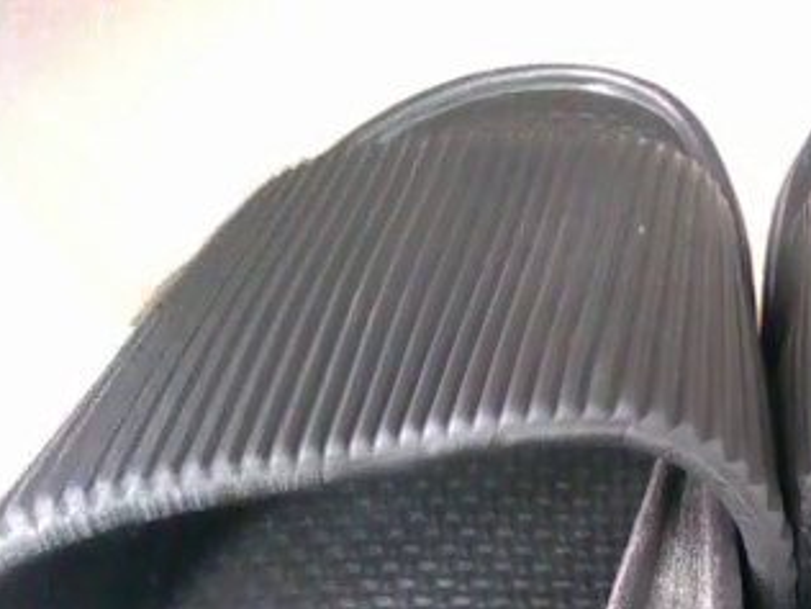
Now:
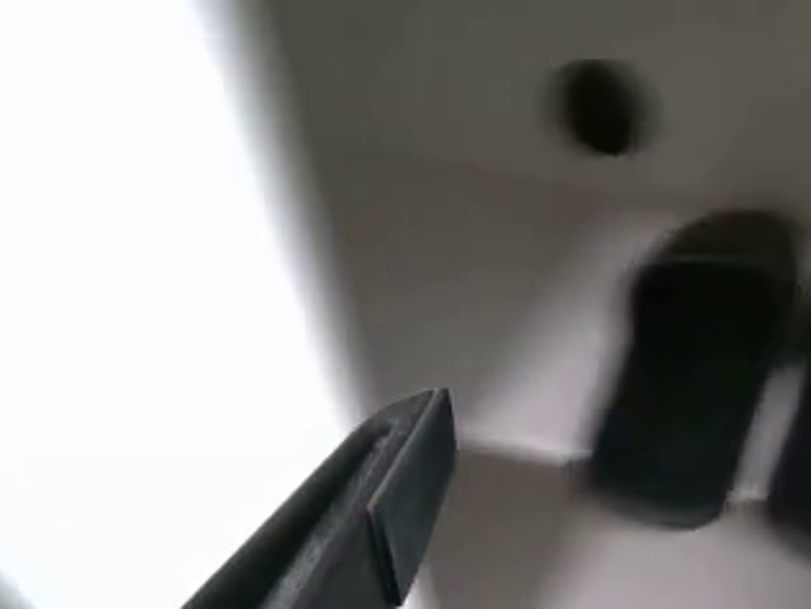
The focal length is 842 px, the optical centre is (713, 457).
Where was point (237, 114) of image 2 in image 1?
out of view
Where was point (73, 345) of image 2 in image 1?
out of view
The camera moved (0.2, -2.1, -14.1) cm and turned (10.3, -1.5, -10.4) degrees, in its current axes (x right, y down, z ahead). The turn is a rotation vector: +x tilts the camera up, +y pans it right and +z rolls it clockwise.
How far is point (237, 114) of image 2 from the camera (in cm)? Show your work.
Same point in image 1: out of view, so can't triangulate
Estimated depth ≈ 24.2 cm
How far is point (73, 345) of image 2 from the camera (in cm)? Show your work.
Same point in image 1: out of view, so can't triangulate
Estimated depth ≈ 32.0 cm
